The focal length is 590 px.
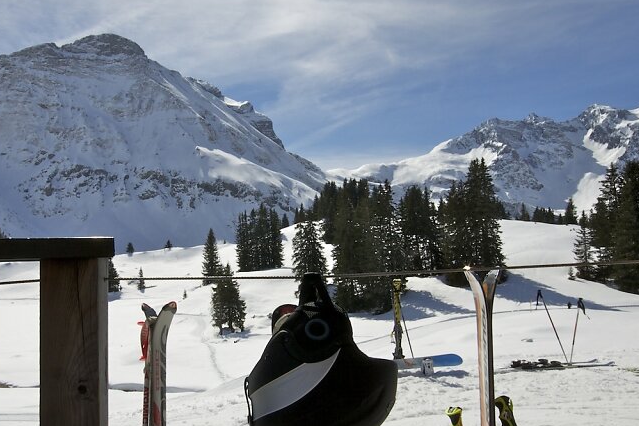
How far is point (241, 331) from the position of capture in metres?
39.7

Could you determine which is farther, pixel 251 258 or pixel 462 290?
pixel 251 258

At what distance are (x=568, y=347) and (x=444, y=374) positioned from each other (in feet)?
27.0

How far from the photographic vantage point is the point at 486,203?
41.1 meters

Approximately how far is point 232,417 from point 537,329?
1754cm

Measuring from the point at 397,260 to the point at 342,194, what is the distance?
24292 millimetres

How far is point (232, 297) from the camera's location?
39.0 m

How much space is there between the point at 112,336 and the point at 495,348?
2834 cm

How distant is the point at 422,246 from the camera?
5096 cm

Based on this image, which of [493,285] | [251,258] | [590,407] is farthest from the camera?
[251,258]

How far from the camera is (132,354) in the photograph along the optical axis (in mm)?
30411

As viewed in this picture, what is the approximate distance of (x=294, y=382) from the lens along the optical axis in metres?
1.85

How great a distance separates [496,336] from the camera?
23.1 metres

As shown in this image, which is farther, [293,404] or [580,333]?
[580,333]

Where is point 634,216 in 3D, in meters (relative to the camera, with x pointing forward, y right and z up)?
(32.02, 15.99, -0.21)

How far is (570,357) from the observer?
16.8 metres

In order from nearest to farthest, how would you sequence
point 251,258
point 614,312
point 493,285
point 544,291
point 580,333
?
point 493,285 → point 580,333 → point 614,312 → point 544,291 → point 251,258

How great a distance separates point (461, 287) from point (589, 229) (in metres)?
20.1

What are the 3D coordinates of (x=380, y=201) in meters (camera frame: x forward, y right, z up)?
(45.10, 4.47, 0.83)

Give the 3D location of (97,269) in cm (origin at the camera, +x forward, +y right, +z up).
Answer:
(189, -74, -19)

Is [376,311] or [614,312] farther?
[376,311]

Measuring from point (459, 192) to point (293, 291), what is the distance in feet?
52.6

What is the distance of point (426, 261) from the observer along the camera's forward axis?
50.4m
